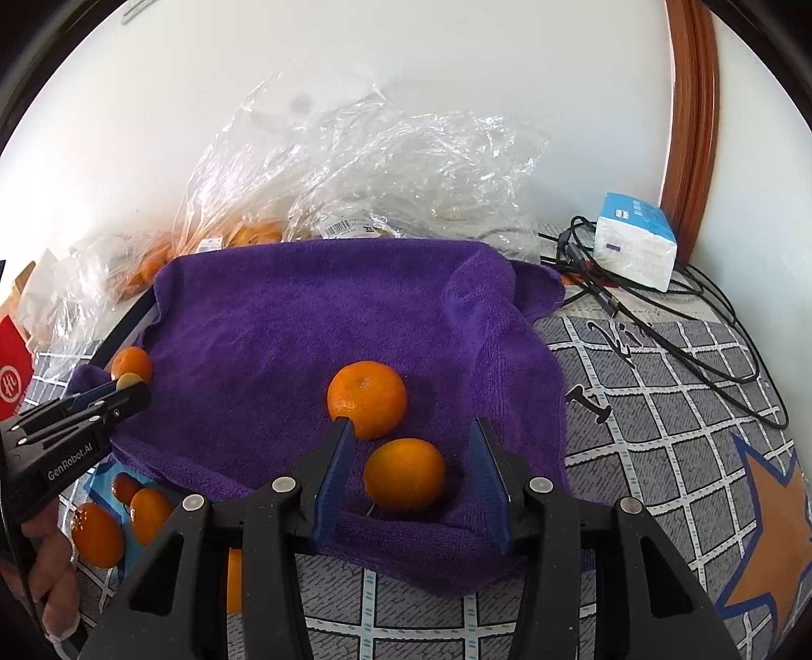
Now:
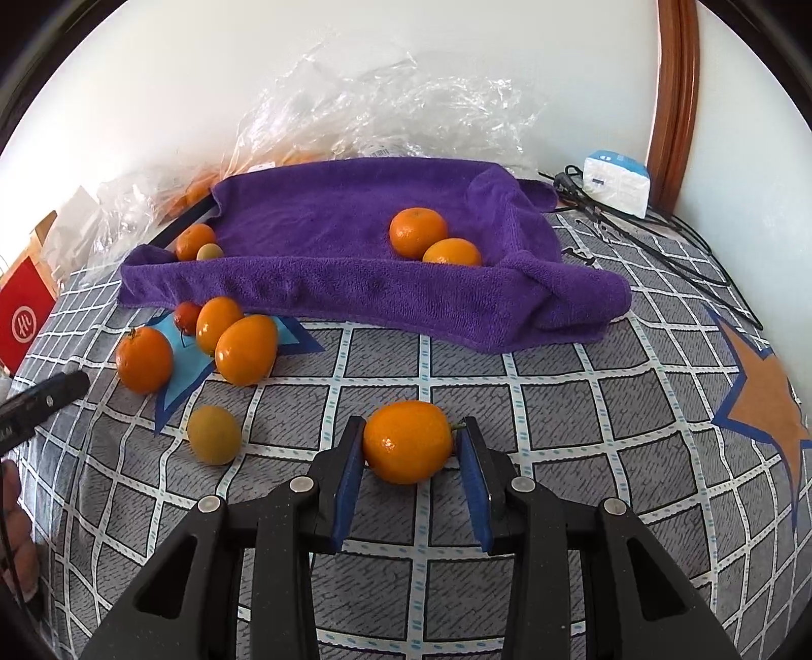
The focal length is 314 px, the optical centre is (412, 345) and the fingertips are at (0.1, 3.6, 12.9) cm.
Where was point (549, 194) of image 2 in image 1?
[553, 284]
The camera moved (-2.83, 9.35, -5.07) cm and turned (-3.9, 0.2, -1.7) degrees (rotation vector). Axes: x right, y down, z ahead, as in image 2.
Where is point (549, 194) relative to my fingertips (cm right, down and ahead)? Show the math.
Same point in image 1: (553, 284)
Lens distortion: too large to triangulate
Estimated depth ≈ 26.2 cm
Right of the camera ≈ 13.5 cm
Down from the camera ≈ -14.9 cm
Offset = (right, down, depth) - fingertips = (13.5, -14.9, 26.2) - (0.1, 3.6, 12.9) = (13.4, -18.5, 13.3) cm
If I closed now, would that point be between the fingertips? no
